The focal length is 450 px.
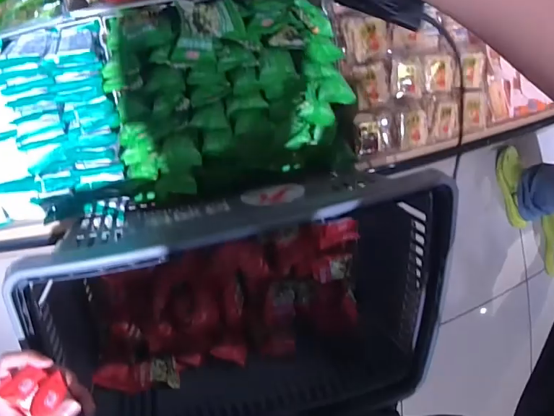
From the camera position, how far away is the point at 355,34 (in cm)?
56.8

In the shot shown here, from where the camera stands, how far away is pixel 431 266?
525 mm

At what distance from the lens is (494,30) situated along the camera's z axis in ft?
0.743

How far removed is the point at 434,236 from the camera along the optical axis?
0.513 m

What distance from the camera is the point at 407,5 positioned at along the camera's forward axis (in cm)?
27.9

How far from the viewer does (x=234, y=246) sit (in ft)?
2.085

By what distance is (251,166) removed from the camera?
551 mm

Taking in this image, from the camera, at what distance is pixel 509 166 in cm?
149.8

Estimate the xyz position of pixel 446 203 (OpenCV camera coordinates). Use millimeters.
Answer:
(197, 2, 483)

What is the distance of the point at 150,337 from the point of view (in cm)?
60.8

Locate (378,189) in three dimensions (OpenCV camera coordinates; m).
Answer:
(0.108, -0.016, 0.462)
